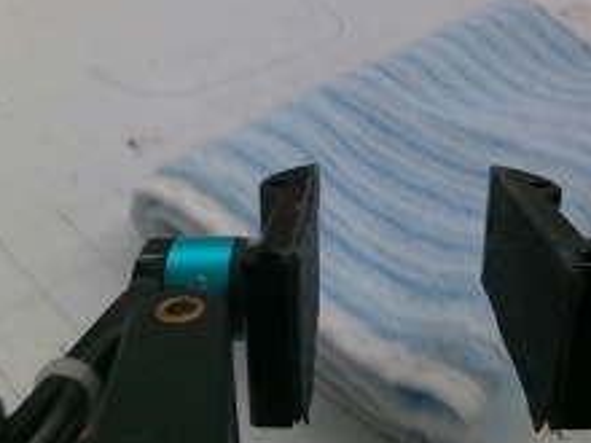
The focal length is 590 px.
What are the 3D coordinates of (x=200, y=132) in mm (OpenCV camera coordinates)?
(-37, -35, 233)

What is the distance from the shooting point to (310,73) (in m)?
0.280

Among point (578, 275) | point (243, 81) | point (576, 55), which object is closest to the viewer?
point (578, 275)

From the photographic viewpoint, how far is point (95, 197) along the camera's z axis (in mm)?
200

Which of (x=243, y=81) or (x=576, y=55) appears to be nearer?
(x=243, y=81)

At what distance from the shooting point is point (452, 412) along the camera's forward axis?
0.139 meters

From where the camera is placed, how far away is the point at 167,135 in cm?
22.9

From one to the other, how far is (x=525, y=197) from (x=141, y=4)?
269mm

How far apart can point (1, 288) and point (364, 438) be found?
10.7 centimetres

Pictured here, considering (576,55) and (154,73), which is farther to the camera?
(576,55)

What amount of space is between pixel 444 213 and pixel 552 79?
0.136 m

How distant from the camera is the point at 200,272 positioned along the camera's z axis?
81mm

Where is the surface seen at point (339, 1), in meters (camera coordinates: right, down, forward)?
(0.027, -0.135, 0.350)

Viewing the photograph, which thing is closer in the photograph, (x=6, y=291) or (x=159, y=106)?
(x=6, y=291)

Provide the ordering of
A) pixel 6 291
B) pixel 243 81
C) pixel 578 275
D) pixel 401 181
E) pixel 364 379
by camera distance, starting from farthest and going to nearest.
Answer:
pixel 243 81, pixel 401 181, pixel 6 291, pixel 364 379, pixel 578 275

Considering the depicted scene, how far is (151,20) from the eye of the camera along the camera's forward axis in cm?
29.4

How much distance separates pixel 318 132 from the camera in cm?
21.2

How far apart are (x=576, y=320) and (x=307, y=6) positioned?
300 mm

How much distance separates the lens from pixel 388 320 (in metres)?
0.160

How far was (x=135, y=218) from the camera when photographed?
0.608 ft

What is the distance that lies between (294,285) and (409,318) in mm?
95

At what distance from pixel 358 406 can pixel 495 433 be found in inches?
1.51

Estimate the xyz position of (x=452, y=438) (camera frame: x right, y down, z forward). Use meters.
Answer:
(0.038, 0.052, 0.140)
